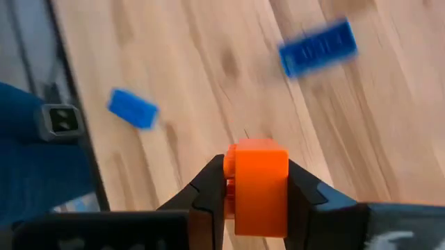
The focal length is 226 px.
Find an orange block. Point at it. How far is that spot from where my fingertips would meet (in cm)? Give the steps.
Where the fingertips would meet: at (248, 163), depth ≈ 10.9 cm
Orange block: at (259, 184), depth ≈ 8.0 cm
Forward = object depth - fingertip depth = 8.0 - 10.9 = -2.9 cm
Right of the fingertips ≈ 0.1 cm
Down from the fingertips ≈ 0.2 cm
Total distance = sqrt(forward^2 + right^2 + down^2) = sqrt((-2.9)^2 + 0.1^2 + 0.2^2) = 2.9 cm
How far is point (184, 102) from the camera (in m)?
0.287
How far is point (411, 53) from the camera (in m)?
0.201
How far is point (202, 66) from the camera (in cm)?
27.6
